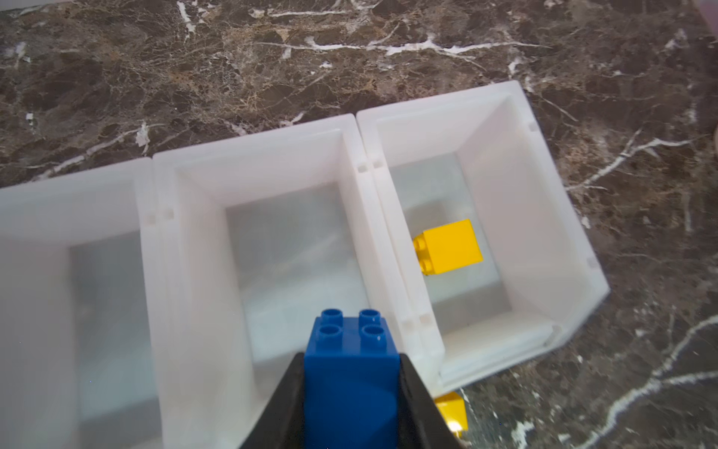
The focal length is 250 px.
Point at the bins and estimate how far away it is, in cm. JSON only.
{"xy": [256, 141], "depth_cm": 15.0}
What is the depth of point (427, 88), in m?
0.265
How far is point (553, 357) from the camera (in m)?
0.218
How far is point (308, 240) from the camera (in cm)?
21.6
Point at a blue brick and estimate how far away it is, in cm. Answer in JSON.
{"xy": [350, 338], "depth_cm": 9.3}
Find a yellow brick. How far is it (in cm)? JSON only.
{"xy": [451, 246], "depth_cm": 19.2}
